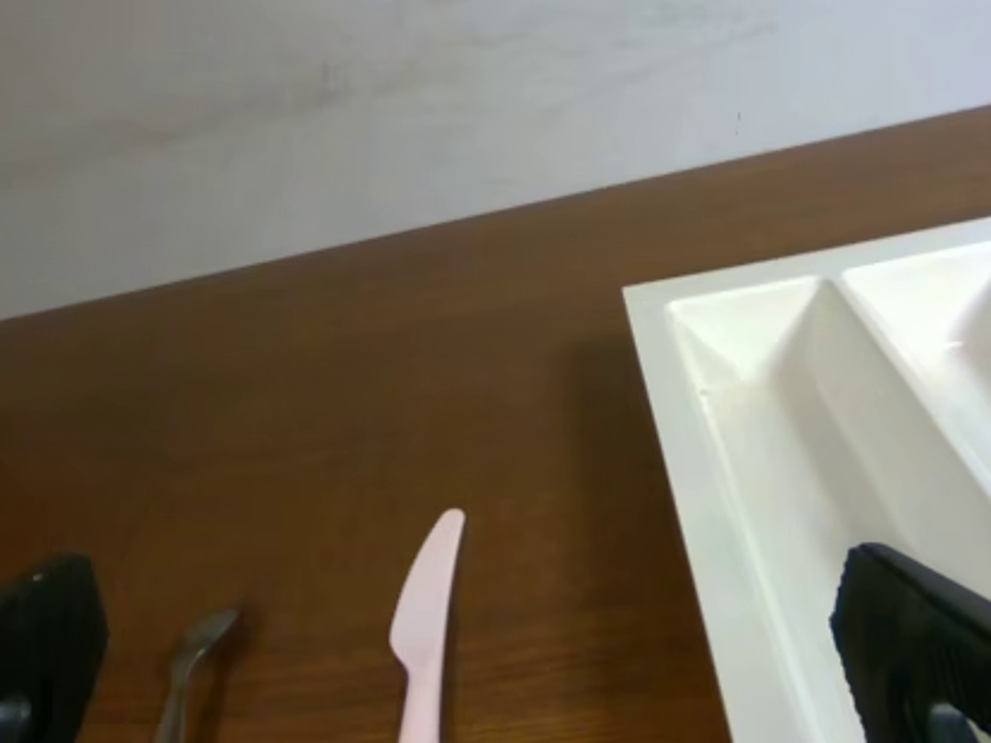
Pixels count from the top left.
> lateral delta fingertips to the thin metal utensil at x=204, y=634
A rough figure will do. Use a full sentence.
Centering the tool tip on the thin metal utensil at x=204, y=634 calls for a sideways translation of 4 inches to the left.
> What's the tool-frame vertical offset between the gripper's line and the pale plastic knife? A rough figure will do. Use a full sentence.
Aligning the fingers with the pale plastic knife, as seen in the wrist camera, takes a vertical move of 6 inches down.
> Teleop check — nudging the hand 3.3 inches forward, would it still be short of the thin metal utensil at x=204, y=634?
Yes.
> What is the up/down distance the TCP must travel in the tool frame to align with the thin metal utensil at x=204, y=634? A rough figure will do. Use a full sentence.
The tool-frame vertical offset from the gripper line to the thin metal utensil at x=204, y=634 comes out to 7 inches down.
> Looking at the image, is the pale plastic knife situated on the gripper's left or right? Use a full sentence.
To line up with the pale plastic knife, the gripper must shift left.
